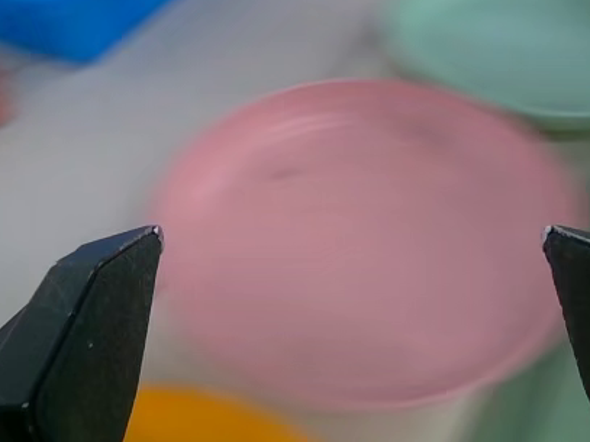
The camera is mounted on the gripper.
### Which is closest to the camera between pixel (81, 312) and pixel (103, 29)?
I'd say pixel (81, 312).

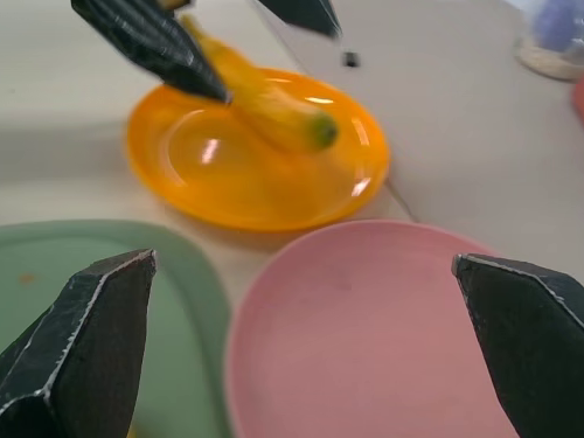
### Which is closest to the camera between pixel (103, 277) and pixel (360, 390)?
I'd say pixel (103, 277).

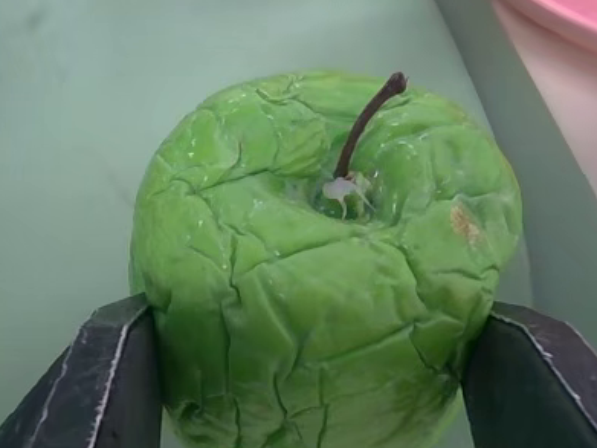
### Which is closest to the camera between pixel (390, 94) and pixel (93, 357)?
I'd say pixel (93, 357).

